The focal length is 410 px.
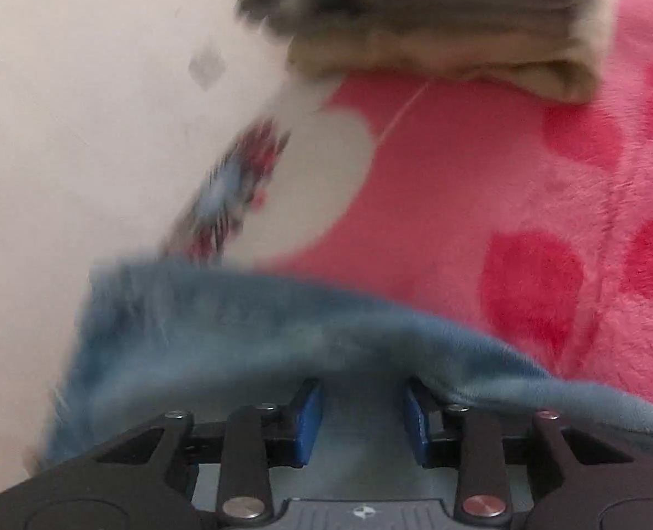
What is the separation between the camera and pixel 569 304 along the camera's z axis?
149 millimetres

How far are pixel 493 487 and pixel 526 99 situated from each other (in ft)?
0.715

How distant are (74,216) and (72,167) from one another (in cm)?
11.4

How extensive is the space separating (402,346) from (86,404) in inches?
8.49

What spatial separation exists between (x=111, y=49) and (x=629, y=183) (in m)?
0.986

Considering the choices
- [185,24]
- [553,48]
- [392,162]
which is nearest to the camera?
[553,48]

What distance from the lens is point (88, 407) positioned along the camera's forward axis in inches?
8.82

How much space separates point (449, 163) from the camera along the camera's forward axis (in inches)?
8.29

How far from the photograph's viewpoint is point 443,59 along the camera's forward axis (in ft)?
0.670

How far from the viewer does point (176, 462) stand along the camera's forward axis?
2.81 inches

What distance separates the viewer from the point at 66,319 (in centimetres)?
88.9

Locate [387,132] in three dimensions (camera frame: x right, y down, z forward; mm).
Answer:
(36, -81, 242)

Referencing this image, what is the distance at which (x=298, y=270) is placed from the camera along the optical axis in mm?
217

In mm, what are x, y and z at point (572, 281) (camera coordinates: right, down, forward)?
(103, 6, 153)

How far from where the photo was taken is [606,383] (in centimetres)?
12.7

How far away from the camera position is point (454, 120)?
22.4 centimetres

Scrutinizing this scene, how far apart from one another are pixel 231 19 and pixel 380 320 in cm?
107.4

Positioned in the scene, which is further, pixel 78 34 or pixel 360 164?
pixel 78 34

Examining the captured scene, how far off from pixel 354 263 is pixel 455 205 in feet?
0.191

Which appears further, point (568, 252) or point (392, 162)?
point (392, 162)

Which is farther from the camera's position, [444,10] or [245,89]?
[245,89]

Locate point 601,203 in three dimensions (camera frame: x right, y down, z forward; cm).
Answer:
(12.8, -3.1, 16.2)

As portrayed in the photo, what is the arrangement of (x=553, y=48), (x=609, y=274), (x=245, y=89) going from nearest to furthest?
(x=609, y=274) → (x=553, y=48) → (x=245, y=89)
